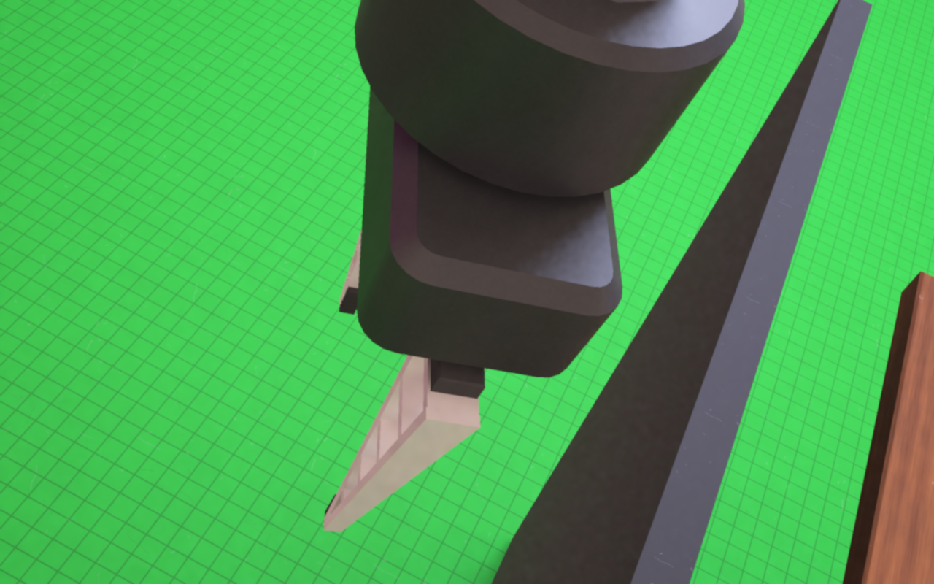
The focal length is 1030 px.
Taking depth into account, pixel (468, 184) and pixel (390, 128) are 1 in apart.
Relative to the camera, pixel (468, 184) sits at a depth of 8 in.
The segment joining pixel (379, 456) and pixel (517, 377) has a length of 47 in.
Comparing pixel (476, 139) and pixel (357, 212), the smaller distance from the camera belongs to pixel (476, 139).
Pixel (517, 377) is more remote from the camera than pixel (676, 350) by 34 in.
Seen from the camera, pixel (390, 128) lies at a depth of 9 in.
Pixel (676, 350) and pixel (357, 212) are 41 in apart.
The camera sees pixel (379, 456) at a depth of 10 in.
